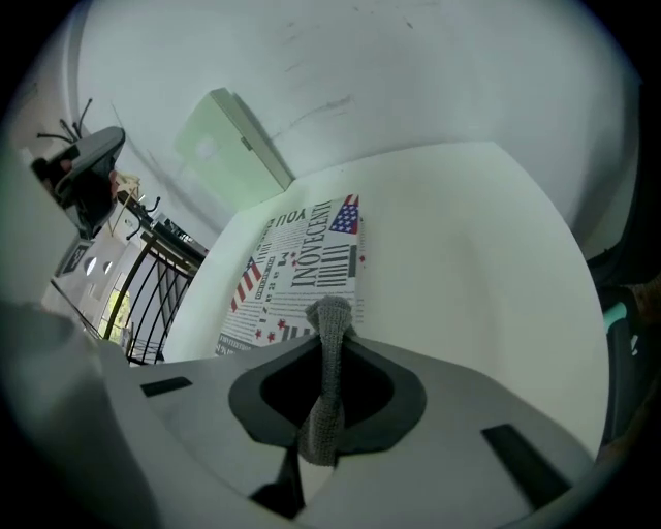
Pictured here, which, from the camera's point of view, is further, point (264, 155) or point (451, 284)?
point (264, 155)

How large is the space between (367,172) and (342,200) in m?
0.15

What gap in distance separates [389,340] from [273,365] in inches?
4.11

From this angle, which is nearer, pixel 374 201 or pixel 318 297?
pixel 318 297

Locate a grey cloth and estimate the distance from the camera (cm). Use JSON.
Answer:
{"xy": [328, 355], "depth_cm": 9.1}

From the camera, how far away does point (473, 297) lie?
111mm

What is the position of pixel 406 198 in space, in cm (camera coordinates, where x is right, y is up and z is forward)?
(11.2, 9.3, 21.0)

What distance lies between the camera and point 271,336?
139 mm

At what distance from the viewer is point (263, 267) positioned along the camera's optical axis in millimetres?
202

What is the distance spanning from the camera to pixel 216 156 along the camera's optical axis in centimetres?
32.0

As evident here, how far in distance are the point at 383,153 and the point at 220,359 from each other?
1.421 feet

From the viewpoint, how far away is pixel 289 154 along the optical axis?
1.228 feet

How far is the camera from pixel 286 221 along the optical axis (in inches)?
9.49

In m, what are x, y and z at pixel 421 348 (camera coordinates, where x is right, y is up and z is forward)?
(0.077, -0.073, 0.111)

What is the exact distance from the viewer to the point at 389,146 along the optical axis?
0.978 ft

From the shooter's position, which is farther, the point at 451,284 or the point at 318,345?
the point at 451,284

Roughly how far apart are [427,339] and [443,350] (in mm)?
17

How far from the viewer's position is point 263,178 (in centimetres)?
38.6
